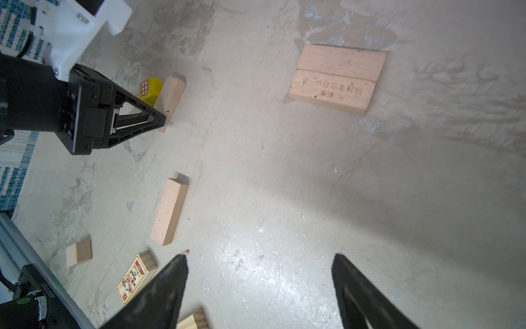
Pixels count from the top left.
1. Any idea how wide the plain plank at 176,189 is?
Approx. 2.9 cm.
2. How wide is the top plank at 353,63, for grasping purposes?
Approx. 2.5 cm.
3. The yellow cube at 150,86 and the plain plank at 176,189: distance?
Approx. 14.8 cm.
4. Tell me how long the top plank at 353,63 is, end to end.
Approx. 7.4 cm.
5. Okay, and how long is the plain plank at 176,189?
Approx. 7.8 cm.
